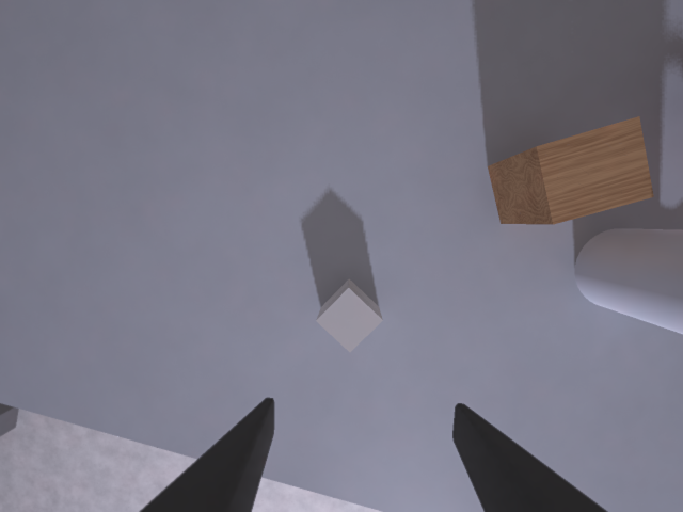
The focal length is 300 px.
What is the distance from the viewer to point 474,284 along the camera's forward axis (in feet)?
0.848

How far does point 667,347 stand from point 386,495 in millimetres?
277

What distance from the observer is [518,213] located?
0.221 metres

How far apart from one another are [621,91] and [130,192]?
0.405 meters

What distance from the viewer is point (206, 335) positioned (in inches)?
10.72

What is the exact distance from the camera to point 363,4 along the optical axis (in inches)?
9.33

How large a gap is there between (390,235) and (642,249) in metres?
0.169

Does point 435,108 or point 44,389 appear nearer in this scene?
point 435,108

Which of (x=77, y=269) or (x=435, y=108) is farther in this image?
(x=77, y=269)

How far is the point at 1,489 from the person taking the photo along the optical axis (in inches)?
51.11

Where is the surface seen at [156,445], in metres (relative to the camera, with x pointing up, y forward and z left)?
(-0.178, 0.286, 0.174)

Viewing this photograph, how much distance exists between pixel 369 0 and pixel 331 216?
0.169 m

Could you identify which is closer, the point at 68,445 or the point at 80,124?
the point at 80,124

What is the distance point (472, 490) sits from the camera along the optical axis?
28.0 centimetres

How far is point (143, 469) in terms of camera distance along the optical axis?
4.145ft

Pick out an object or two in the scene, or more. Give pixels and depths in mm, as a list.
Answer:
- cube (349, 316): 229 mm
- block (573, 176): 182 mm

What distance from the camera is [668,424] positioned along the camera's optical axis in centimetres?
26.6

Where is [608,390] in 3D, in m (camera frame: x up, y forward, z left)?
(-0.117, 0.265, -0.232)
